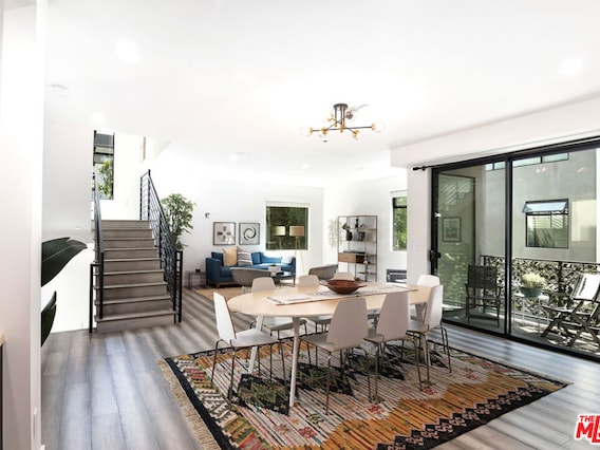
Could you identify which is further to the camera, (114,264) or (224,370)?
(114,264)

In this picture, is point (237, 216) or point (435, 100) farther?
point (237, 216)

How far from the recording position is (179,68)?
3019 mm

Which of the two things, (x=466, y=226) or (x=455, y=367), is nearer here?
(x=455, y=367)

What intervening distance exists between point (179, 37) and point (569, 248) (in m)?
4.61

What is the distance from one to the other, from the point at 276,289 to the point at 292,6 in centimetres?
259

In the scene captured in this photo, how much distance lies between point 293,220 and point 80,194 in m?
6.36

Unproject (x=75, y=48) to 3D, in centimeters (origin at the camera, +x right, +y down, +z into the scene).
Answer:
(-168, -132, 268)

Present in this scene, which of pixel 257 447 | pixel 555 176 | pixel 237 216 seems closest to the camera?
pixel 257 447

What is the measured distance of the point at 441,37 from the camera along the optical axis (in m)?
2.54

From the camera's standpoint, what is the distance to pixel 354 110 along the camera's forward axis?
13.1 feet

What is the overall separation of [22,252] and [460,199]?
5.22 m

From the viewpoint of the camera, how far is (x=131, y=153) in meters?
9.24

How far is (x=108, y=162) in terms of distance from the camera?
11240 millimetres

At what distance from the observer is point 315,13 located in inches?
88.5

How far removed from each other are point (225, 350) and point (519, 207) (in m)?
4.01

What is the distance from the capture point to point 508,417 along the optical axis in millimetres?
2735

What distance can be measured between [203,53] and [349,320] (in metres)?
2.33

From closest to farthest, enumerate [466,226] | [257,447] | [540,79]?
1. [257,447]
2. [540,79]
3. [466,226]

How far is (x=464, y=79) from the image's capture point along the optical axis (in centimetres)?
324

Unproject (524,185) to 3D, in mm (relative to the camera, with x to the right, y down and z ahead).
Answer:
(2811, -497, 4696)

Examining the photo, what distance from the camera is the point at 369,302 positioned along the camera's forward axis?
333cm

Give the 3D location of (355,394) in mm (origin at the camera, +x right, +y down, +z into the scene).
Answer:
(457, 1405, 3053)
